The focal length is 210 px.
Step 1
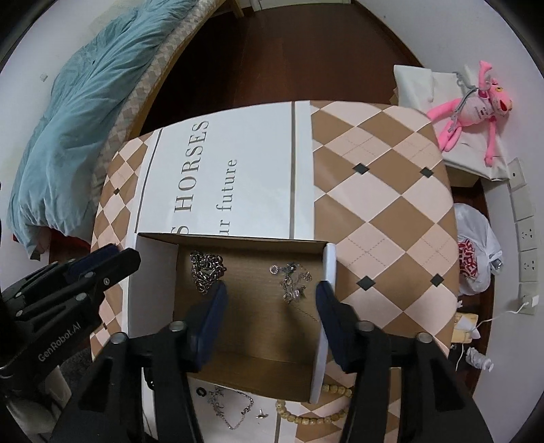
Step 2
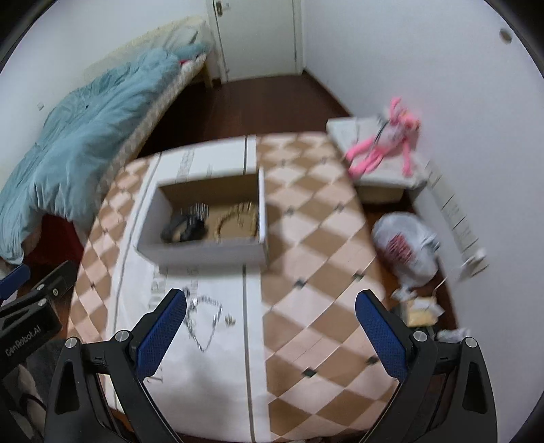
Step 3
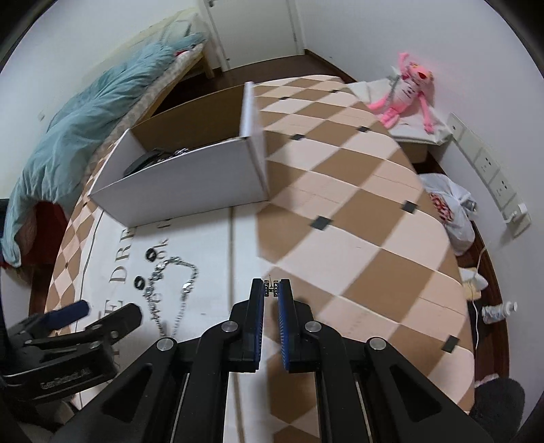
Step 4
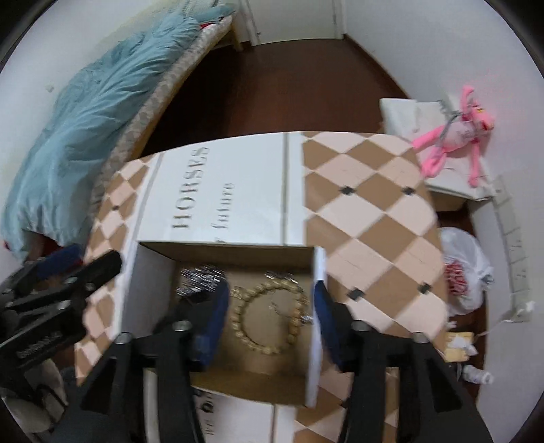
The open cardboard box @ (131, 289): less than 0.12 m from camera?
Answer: No
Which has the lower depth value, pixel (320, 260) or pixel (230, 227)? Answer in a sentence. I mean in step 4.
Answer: From the camera's viewpoint, the closer of pixel (320, 260) and pixel (230, 227) is pixel (320, 260).
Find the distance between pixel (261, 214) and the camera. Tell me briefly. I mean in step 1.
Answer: The range from the camera to pixel (261, 214) is 0.224 m.
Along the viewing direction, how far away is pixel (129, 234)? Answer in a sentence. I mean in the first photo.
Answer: Seen from the camera, pixel (129, 234) lies at a depth of 0.268 m.
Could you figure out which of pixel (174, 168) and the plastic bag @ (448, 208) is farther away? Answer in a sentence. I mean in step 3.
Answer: Given pixel (174, 168) and the plastic bag @ (448, 208), the farther one from the lens is the plastic bag @ (448, 208).
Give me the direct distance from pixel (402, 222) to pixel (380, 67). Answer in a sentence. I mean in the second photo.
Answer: Measured in 3D, the distance from pixel (402, 222) to pixel (380, 67) is 0.763 m.
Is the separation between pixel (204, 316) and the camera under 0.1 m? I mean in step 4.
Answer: Yes
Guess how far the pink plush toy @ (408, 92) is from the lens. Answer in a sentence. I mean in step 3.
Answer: The estimated depth of the pink plush toy @ (408, 92) from the camera is 0.502 m.
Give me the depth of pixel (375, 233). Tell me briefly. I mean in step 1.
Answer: Pixel (375, 233) has a depth from the camera of 0.192 m.
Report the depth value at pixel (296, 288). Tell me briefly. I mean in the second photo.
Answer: Looking through the camera, pixel (296, 288) is about 0.274 m away.
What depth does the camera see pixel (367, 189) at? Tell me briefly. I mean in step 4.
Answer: Pixel (367, 189) appears at a camera distance of 0.234 m.
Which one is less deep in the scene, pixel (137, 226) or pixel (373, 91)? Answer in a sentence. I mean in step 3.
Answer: Between pixel (137, 226) and pixel (373, 91), the one more in the foreground is pixel (137, 226).
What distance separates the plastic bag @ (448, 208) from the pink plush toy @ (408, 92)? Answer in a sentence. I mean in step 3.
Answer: A string stretched from the plastic bag @ (448, 208) to the pink plush toy @ (408, 92) would measure 0.451 m.
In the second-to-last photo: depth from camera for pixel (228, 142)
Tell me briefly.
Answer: The z-distance from the camera to pixel (228, 142) is 0.131 m.
